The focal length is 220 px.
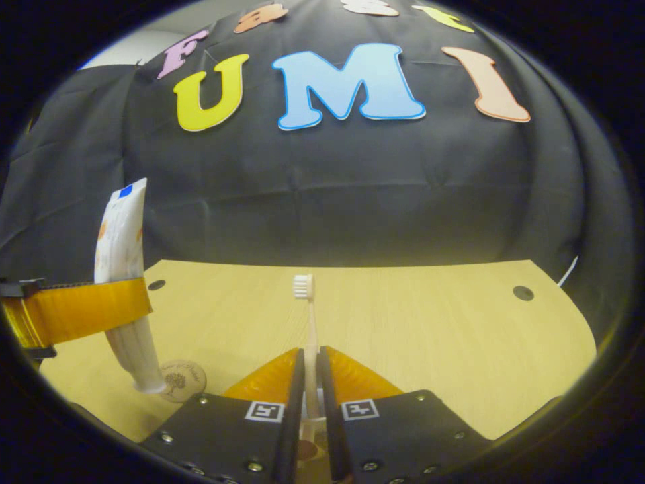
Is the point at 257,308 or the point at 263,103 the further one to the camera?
the point at 263,103

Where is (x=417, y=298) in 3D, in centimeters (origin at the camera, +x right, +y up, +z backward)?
(16.4, -10.7, -33.5)

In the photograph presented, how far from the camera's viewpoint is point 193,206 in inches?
23.13

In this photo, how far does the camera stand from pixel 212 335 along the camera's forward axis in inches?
10.81

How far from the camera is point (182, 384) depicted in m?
0.168

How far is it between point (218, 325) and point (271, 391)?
10.94 inches

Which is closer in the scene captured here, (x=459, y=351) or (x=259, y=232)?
(x=459, y=351)

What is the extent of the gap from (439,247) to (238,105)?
673mm

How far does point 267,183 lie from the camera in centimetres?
51.7

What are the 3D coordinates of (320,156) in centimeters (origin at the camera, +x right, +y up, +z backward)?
(-0.2, 22.2, -46.4)

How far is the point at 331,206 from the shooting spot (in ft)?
1.625

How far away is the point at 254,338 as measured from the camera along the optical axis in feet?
0.897

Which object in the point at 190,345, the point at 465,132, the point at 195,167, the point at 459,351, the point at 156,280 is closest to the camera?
the point at 459,351

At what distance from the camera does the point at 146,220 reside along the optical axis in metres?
0.630

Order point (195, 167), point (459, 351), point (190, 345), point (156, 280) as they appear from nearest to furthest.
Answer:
point (459, 351) → point (190, 345) → point (156, 280) → point (195, 167)

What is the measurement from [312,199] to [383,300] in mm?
304

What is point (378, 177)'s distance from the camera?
44.6 cm

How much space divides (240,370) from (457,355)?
0.912 feet

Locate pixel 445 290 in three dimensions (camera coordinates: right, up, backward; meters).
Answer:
(0.226, -0.098, -0.341)

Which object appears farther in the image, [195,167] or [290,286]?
[195,167]

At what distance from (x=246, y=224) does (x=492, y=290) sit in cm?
61.3

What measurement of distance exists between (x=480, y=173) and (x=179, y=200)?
857mm

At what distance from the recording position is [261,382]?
0.275ft
